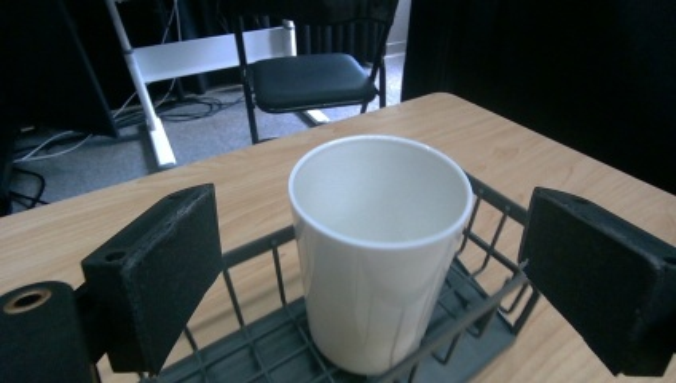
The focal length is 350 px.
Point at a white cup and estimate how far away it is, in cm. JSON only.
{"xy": [378, 246], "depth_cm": 11.1}
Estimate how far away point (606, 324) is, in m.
0.070
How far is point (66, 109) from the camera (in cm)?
139.8
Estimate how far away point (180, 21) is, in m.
1.712
